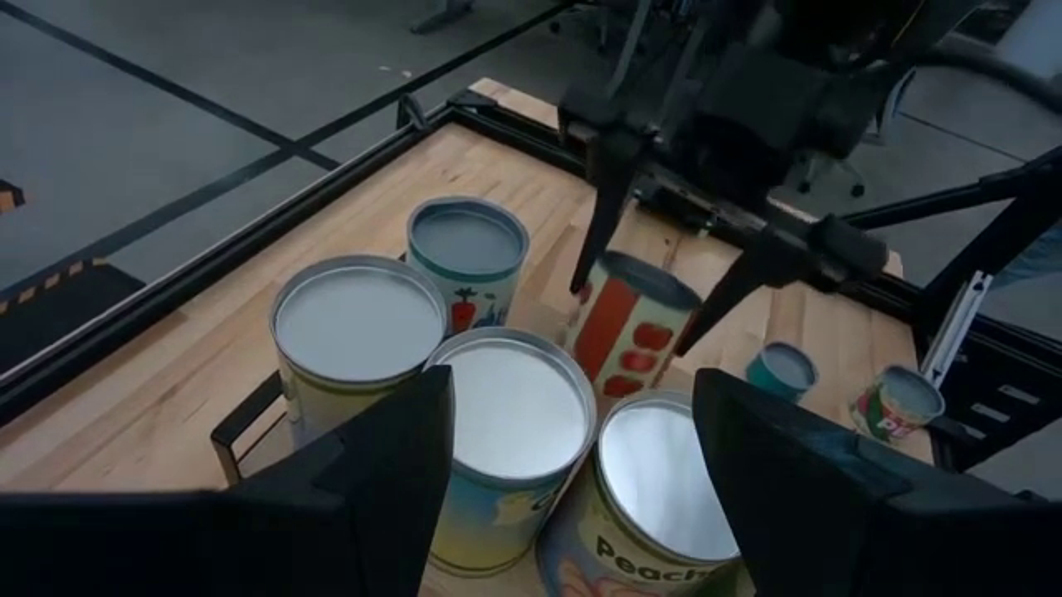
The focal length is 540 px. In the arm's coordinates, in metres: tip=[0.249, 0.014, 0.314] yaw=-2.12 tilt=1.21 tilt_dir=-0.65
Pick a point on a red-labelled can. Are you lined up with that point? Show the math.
Red-labelled can: at (628, 332)
Spot straight below the gripper: below the picture
Offset right in the picture: about 0.065 m
Offset up in the picture: about 0.129 m
Picture right, in the arm's axes = (cos(yaw), sin(yaw)) = (cos(-2.12), sin(-2.12)) = (-0.522, -0.853)
Picture up, in the arm's axes = (-sin(yaw), cos(yaw)) = (0.853, -0.522)
Move = offset right * picture right + offset up * picture up = 0.065 * (-0.522, -0.853) + 0.129 * (0.853, -0.522) = (0.076, -0.123) m
New position = tip + move = (0.249, 0.014) + (0.076, -0.123) = (0.325, -0.109) m
Distance to move = sqrt(0.076^2 + (-0.123)^2) = 0.145 m
Lined up (within 0.02 m)? 0.145 >= 0.02, so no
